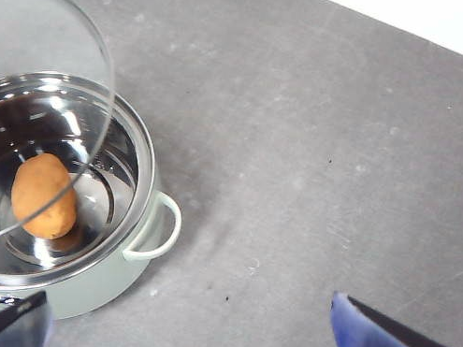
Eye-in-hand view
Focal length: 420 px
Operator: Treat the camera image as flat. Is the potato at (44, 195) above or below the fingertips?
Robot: above
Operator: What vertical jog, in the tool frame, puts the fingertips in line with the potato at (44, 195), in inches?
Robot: down 2.2 in
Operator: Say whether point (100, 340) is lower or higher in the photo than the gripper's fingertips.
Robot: lower
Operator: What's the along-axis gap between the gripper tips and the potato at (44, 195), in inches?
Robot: 11.3 in
